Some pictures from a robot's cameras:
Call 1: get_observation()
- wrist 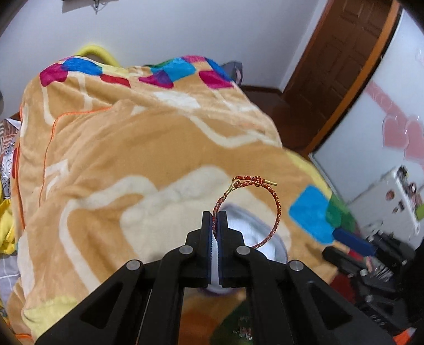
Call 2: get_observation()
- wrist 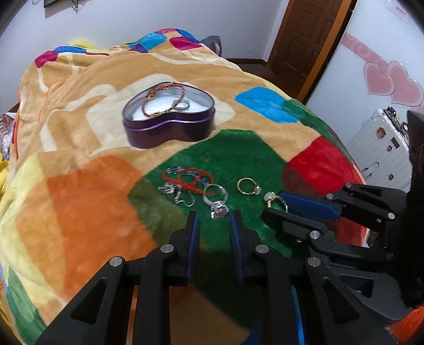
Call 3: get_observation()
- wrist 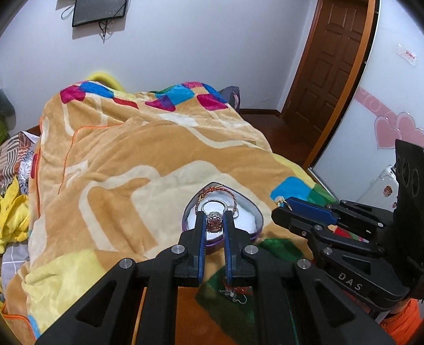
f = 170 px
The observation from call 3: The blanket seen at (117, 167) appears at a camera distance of 25.4 cm.
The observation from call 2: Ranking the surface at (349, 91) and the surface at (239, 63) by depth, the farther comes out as the surface at (239, 63).
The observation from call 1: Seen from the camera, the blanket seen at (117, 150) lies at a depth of 19.9 cm.
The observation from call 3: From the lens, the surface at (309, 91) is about 158.3 cm away.
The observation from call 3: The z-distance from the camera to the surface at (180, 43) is 106.1 cm.
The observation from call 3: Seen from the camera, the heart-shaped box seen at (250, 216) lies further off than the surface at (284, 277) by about 15.3 cm.
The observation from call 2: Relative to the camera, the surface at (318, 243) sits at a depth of 8.6 cm.
